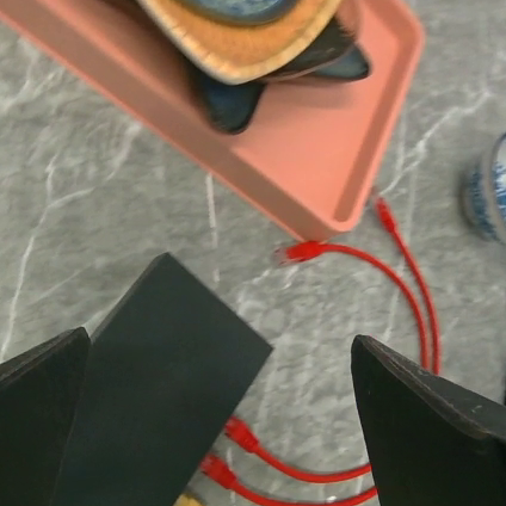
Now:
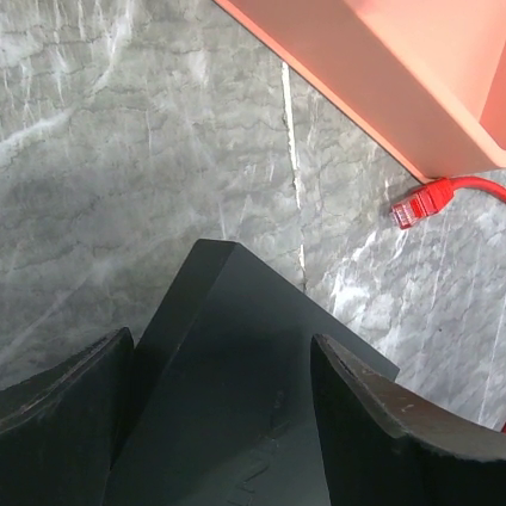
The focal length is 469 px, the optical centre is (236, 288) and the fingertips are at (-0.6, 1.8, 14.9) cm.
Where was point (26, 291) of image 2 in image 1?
[62, 265]
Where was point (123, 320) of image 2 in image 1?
[108, 289]
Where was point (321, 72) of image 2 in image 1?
[228, 178]
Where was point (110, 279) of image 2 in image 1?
[103, 267]
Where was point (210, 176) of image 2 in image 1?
[162, 224]
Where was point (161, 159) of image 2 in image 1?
[135, 214]
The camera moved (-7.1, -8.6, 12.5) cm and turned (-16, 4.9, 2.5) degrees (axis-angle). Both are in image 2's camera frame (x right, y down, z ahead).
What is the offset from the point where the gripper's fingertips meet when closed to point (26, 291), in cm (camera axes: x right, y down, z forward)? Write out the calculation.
In image 1: (62, 265)
Lens distortion: small
Corrected for the turn = (62, 265) rotated by (16, -4.9, -2.5) degrees = (0, 134)
Parallax in y = 134 − 291 = -157 px
Pixels from centre = 134 − 288 = -154 px
Depth = (focal length × move down − pixels from centre × move ahead) ÷ parallax = (469 × (-8.6) − (-154) × 12.5) ÷ (-157) = (-4033.4 − (-1925)) ÷ (-157) = -2108.4 ÷ (-157) = 13.4 cm
Right of the camera = (x − centre x) × depth ÷ focal length = (26 − 236) × 13.4 ÷ 469 = -6.0 cm
Down from the camera = (y − centre y) × depth ÷ focal length = (291 − 288) × 13.4 ÷ 469 = 0.1 cm
From the fingertips = (right, down, depth) − fingertips = (-6.0, 0.1, 13.4) − (-0.6, 1.8, 14.9) = (-5.4, -1.7, -1.5) cm
Between the fingers? no
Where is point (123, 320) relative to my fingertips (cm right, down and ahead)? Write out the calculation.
In image 1: (108, 289)
Lens distortion: small
Corrected for the turn = (108, 289) rotated by (16, -4.9, -2.5) degrees = (55, 160)
Parallax in y = 160 − 320 = -160 px
Pixels from centre = 160 − 288 = -128 px
Depth = (focal length × move down − pixels from centre × move ahead) ÷ parallax = (469 × (-8.6) − (-128) × 12.5) ÷ (-160) = (-4033.4 − (-1600)) ÷ (-160) = -2433.4 ÷ (-160) = 15.2 cm
Right of the camera = (x − centre x) × depth ÷ focal length = (123 − 236) × 15.2 ÷ 469 = -3.7 cm
Down from the camera = (y − centre y) × depth ÷ focal length = (320 − 288) × 15.2 ÷ 469 = 1.0 cm
From the fingertips = (right, down, depth) − fingertips = (-3.7, 1.0, 15.2) − (-0.6, 1.8, 14.9) = (-3.1, -0.8, 0.3) cm
Between the fingers? maybe
